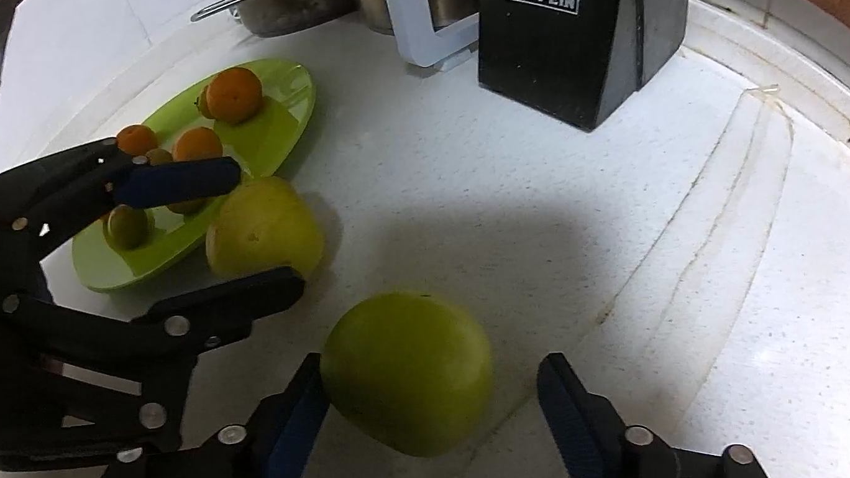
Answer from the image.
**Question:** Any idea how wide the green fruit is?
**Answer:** roughly 0.047 metres

